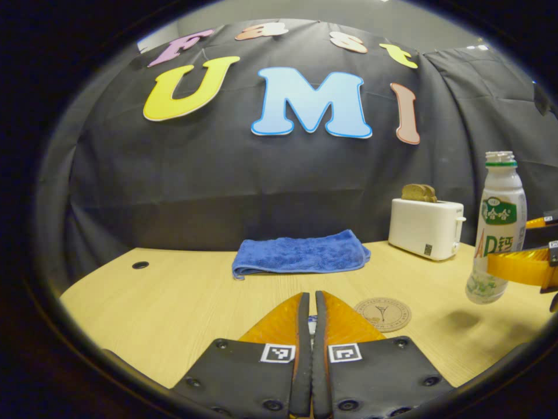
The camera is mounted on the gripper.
Looking at this photo, what's the depth of the folded blue towel at (x=301, y=254) (cm)? Digits only.
46.0
Work out how far the white toaster at (x=426, y=227) is from the camera's viewpoint. In cm, please. Digits only.
35.5
Calculate the distance from the white toaster at (x=426, y=227) to the folded blue towel at (x=301, y=254). In cm, please. Digits only.
34.0
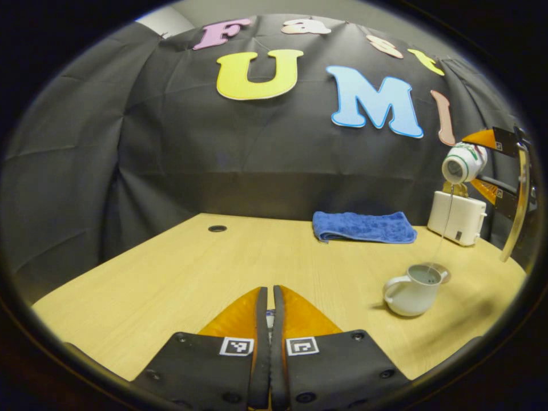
Looking at this photo, what's the depth of the folded blue towel at (x=363, y=227) (cm)? Digits only.
50.6
Work out how far the spot at pixel (x=185, y=178) is from the camera's viewpoint. In cm, please. Digits only.
61.8
Calculate the distance from the spot at pixel (x=367, y=146) to the folded blue towel at (x=363, y=227). In cm, please. Digits only.
31.4
